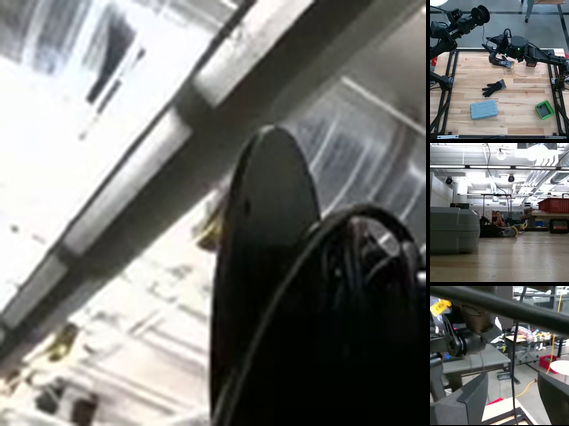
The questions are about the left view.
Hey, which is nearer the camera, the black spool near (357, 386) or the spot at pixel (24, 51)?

black spool near (357, 386)

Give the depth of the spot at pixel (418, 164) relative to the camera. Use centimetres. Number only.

269.4

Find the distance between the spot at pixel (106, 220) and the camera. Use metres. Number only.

2.619

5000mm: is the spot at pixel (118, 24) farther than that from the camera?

No

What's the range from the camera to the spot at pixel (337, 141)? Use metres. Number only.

2.649

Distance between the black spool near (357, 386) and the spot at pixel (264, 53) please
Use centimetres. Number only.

159.2

